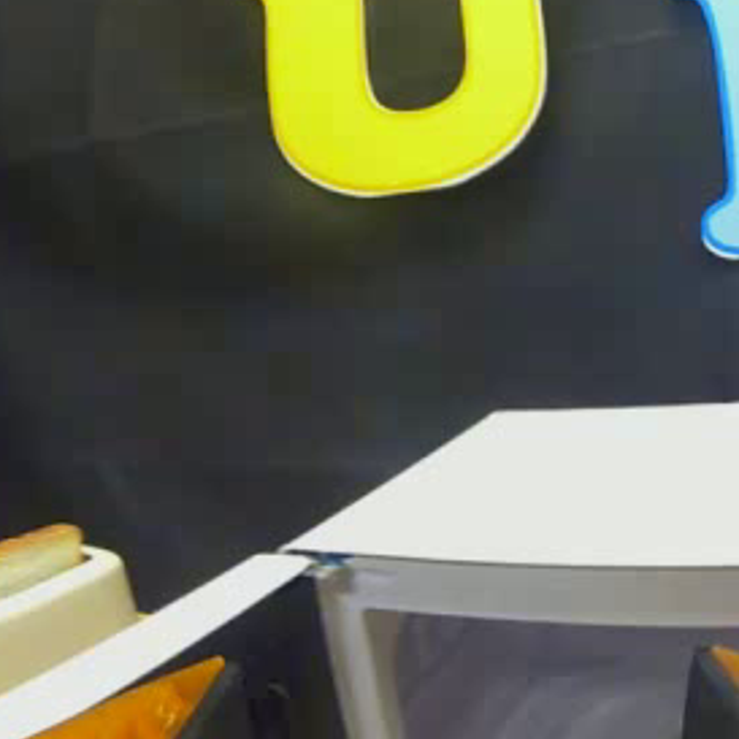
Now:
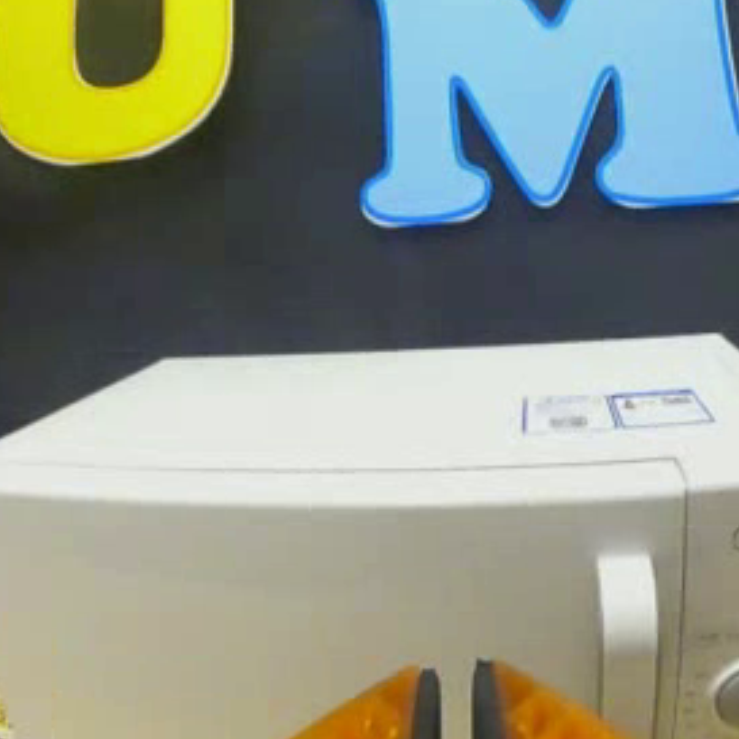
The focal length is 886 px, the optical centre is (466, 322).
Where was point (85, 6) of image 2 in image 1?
[373, 24]
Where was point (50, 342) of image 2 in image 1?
[353, 387]
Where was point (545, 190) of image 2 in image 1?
out of view
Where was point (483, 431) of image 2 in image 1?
out of view
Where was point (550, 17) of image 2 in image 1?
out of view
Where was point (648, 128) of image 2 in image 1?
out of view
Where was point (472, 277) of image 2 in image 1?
out of view
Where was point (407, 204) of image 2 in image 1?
out of view
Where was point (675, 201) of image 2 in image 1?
out of view
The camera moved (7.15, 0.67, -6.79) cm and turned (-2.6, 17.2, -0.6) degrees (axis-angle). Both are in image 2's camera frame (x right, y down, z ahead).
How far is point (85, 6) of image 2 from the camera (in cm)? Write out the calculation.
Same point in image 1: (373, 24)
Lens distortion: too large to triangulate
Depth ~ 75.1 cm
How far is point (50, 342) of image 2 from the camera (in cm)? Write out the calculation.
Same point in image 1: (353, 387)
Lens distortion: too large to triangulate
Depth ~ 77.2 cm
